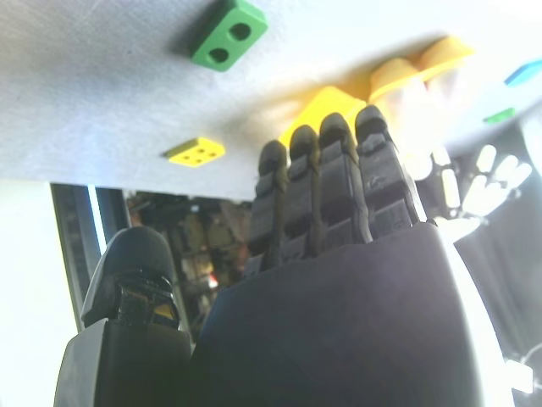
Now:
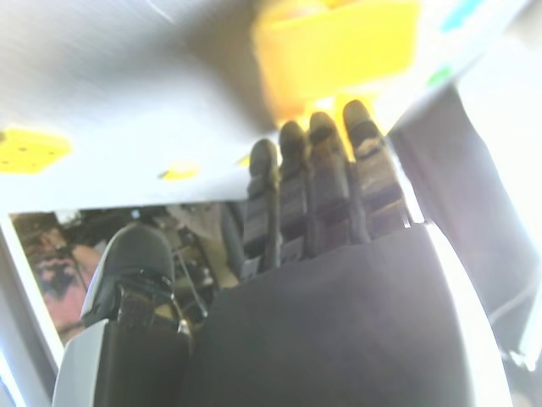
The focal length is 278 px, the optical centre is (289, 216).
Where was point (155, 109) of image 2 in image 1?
[283, 128]
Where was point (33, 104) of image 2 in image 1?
[220, 119]
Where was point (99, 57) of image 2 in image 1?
[272, 96]
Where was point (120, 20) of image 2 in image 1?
[296, 77]
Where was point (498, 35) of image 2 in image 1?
out of view
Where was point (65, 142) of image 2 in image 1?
[220, 143]
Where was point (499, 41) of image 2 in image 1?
out of view
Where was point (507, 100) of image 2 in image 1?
out of view
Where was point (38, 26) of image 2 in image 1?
[253, 78]
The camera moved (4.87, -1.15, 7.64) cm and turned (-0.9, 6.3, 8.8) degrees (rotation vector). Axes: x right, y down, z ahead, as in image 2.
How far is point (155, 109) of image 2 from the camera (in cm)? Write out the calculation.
Same point in image 1: (283, 128)
Lens distortion: small
Without the rotation = (283, 128) rotated by (0.9, -6.3, -8.8) degrees = (238, 127)
Shift in x = 238 - 155 = 83 px
Pixels from centre = 238 - 289 = -51 px
Depth = (focal length · move right - pixels from centre · move ahead) / shift = (278 · 4.87 - (-51) · 7.64) / 83 = (1353.86 - (-389.64)) / 83 = 1743.5 / 83 = 21.0 cm
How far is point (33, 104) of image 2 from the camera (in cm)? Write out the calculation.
Same point in image 1: (220, 119)
Lens distortion: too large to triangulate
Estimated depth ≈ 15.6 cm
